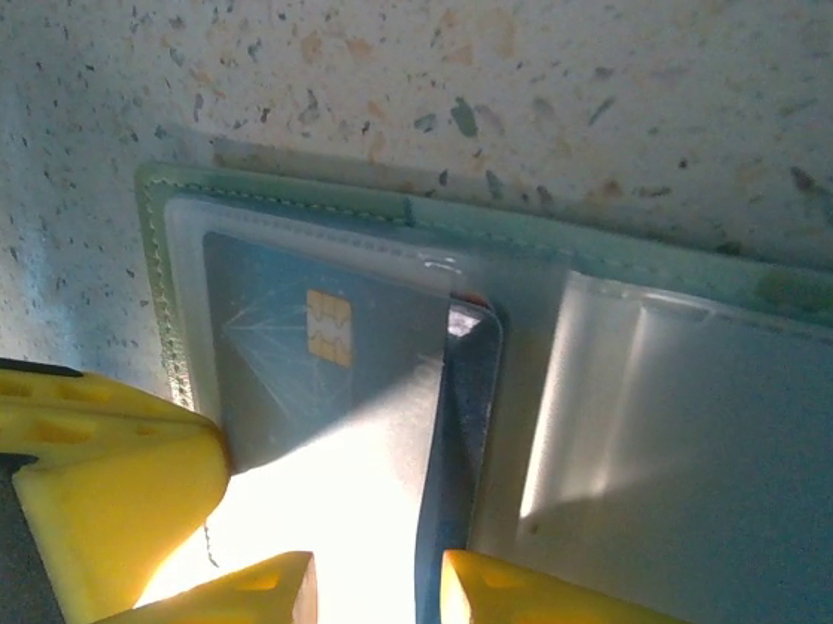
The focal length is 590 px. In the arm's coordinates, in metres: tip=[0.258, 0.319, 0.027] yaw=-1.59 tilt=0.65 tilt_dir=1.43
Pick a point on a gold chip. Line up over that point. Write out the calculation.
Gold chip: at (330, 328)
Where the gripper would land: (413, 546)
Gap right in the picture ≈ -0.015 m
Gap up in the picture ≈ 0.038 m
Picture right, in the arm's axes = (cos(yaw), sin(yaw)) = (cos(-1.59), sin(-1.59)) = (-0.019, -1.000)
Picture up, in the arm's axes = (-sin(yaw), cos(yaw)) = (1.000, -0.019)
Move = gap right · picture right + gap up · picture up = -0.015 · (-0.019, -1.000) + 0.038 · (1.000, -0.019) = (0.038, 0.014) m
New position = tip + move = (0.258, 0.319) + (0.038, 0.014) = (0.296, 0.333) m
Distance to move = √(0.038² + 0.014²) = 0.040 m
Lined up before the move (within 0.02 m)? 0.040 ≥ 0.02, so no
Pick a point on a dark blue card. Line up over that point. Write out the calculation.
Dark blue card: at (458, 477)
Where the gripper would land: (413, 546)
Gap right in the picture ≈ 0.008 m
Gap up in the picture ≈ 0.017 m
Picture right, in the arm's axes = (cos(yaw), sin(yaw)) = (cos(-1.59), sin(-1.59)) = (-0.019, -1.000)
Picture up, in the arm's axes = (-sin(yaw), cos(yaw)) = (1.000, -0.019)
Move = gap right · picture right + gap up · picture up = 0.008 · (-0.019, -1.000) + 0.017 · (1.000, -0.019) = (0.017, -0.008) m
New position = tip + move = (0.258, 0.319) + (0.017, -0.008) = (0.275, 0.311) m
Distance to move = √(0.017² + (-0.008)²) = 0.019 m
Lined up before the move (within 0.02 m)? 0.019 < 0.02, so yes
